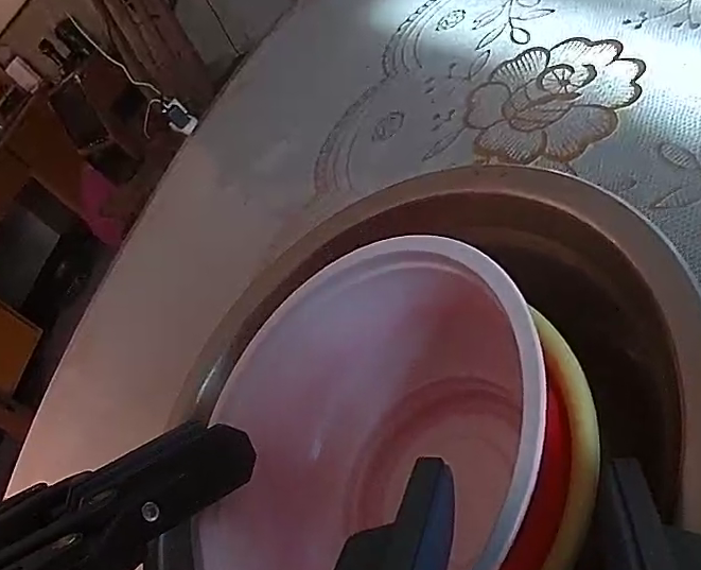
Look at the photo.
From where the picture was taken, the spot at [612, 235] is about 145mm away.
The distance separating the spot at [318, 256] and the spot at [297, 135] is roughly 209mm.
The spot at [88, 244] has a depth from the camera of 2795mm.
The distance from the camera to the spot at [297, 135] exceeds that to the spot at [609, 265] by 262mm.
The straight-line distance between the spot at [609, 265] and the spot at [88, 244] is 2942mm.
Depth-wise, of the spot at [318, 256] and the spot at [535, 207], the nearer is the spot at [535, 207].
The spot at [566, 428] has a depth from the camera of 122mm.
